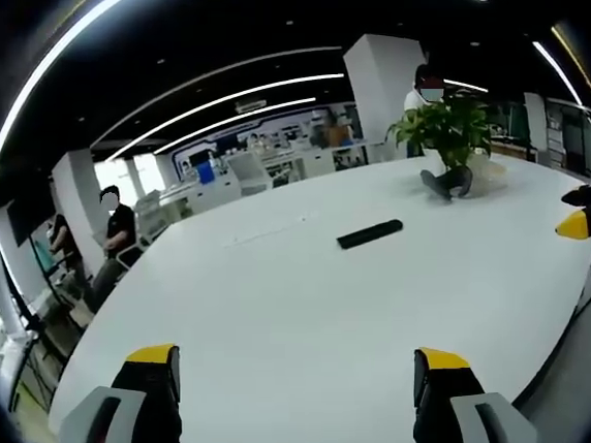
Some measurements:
> Tell me the distance from the camera to pixel (317,354). Roughly is fine.
about 22 cm
> What's the distance to pixel (254,171) from the camera position? Roughly is fine.
about 208 cm
> So how far is pixel (254,171) from pixel (377,148)? Roughly is fine.
about 184 cm
> Quick one: how much further out is pixel (377,148) than pixel (375,215)? Roughly is fine.
about 233 cm
> camera to pixel (243,107) distance pls
Roughly is fine.
about 488 cm
> Is pixel (215,278) nearer the camera than pixel (142,338), or is it the reverse?
pixel (142,338)
> Taking depth into account, what's the distance between pixel (375,215) and pixel (215,278)? Roughly is fine.
about 41 cm
